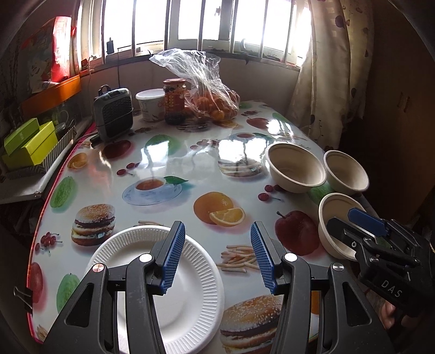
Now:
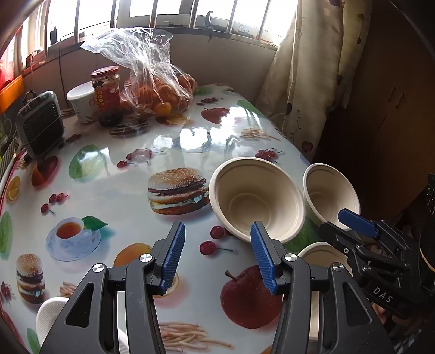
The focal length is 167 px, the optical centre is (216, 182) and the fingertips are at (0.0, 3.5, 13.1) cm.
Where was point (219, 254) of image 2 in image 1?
[271, 201]
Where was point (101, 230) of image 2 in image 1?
[182, 184]
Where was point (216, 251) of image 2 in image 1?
[269, 199]
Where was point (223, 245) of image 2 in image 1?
[274, 196]
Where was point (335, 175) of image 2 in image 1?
[349, 160]
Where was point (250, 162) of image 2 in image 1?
[287, 146]
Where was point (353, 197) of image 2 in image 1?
[363, 174]
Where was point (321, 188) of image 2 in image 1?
[339, 169]
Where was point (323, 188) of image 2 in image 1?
[340, 168]
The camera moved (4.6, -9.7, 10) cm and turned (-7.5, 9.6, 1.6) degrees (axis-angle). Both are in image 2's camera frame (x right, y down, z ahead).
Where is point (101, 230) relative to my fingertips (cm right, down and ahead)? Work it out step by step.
Same point in image 1: (182, 184)
Lens distortion: too large to triangulate
Depth ≈ 18.0 cm
Right of the camera ≈ -15.4 cm
Down from the camera ≈ 6.4 cm
From the fingertips = (right, down, depth) − fingertips = (-15.4, 6.4, 18.0) − (0.0, 3.5, 13.1) = (-15.4, 2.9, 4.9) cm
Between the fingers? no
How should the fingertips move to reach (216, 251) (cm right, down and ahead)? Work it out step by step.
Same point in image 1: (269, 199)
Lens distortion: small
Without the rotation = (269, 199) rotated by (7.5, -9.6, -1.6) degrees = (239, 176)
Shift in y = 176 − 251 = -75 px
Pixels from centre = 176 − 182 = -6 px
Depth = (focal length × move down − pixels from centre × move ahead) ÷ shift = (167 × (-9.7) − (-6) × 10) ÷ (-75) = (-1619.9 − (-60)) ÷ (-75) = -1559.9 ÷ (-75) = 20.8 cm
Right of the camera ≈ 0.1 cm
Down from the camera ≈ 9.1 cm
From the fingertips = (right, down, depth) − fingertips = (0.1, 9.1, 20.8) − (0.0, 3.5, 13.1) = (0.1, 5.6, 7.7) cm
Between the fingers? no
